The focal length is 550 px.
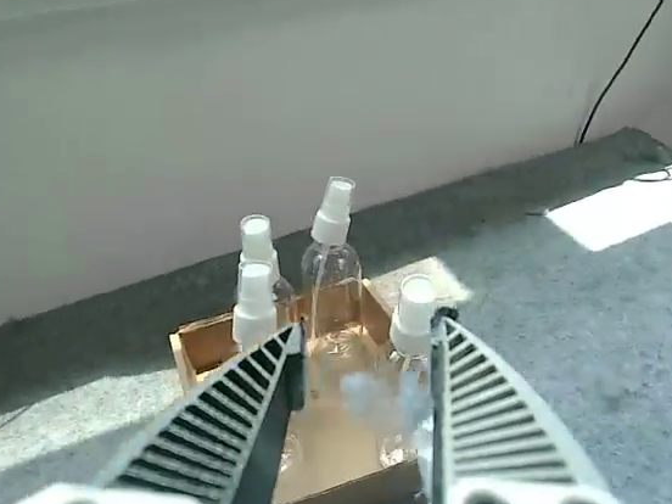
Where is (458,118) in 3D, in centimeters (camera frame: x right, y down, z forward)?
(12.9, -14.1, 58.7)

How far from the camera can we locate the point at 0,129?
38.7 cm

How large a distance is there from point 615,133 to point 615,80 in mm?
74

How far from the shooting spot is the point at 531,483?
0.081 m

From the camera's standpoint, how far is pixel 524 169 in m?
0.646

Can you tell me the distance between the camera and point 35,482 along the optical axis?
1.115ft

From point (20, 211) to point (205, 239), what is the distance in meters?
0.154

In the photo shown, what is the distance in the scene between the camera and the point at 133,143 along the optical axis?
437 mm

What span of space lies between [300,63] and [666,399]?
1.225 feet

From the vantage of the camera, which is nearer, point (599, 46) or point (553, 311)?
point (553, 311)

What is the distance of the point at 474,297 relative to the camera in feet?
1.528

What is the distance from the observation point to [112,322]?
18.02 inches

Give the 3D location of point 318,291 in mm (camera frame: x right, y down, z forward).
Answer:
(-12, 27, 380)

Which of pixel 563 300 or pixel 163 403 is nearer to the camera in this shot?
pixel 163 403

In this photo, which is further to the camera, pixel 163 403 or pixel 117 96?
pixel 117 96

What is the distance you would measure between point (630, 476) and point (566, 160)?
16.59 inches

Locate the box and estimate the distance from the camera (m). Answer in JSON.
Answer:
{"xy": [205, 343], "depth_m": 0.401}

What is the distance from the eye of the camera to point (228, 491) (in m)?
0.085
